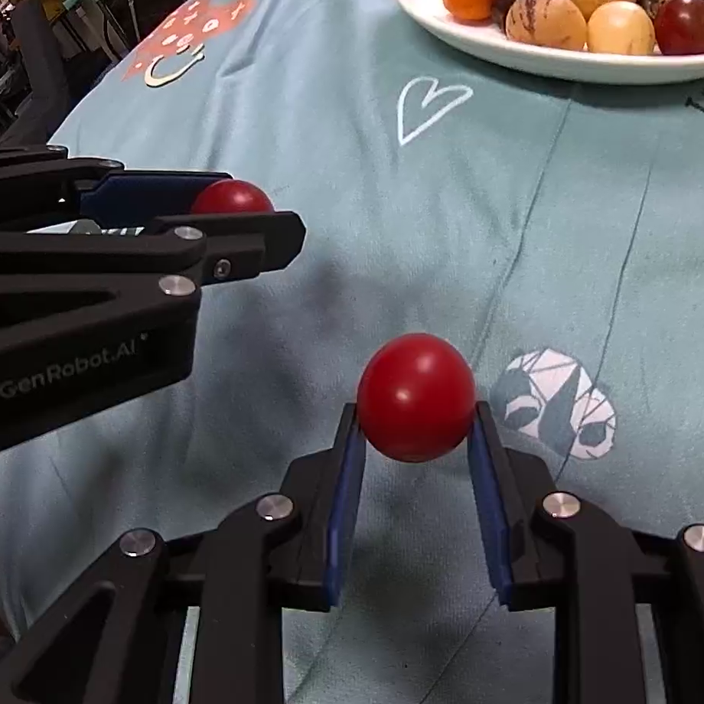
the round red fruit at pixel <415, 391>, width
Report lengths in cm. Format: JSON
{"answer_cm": 2.8}
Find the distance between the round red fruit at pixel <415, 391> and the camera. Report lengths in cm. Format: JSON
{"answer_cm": 10.4}
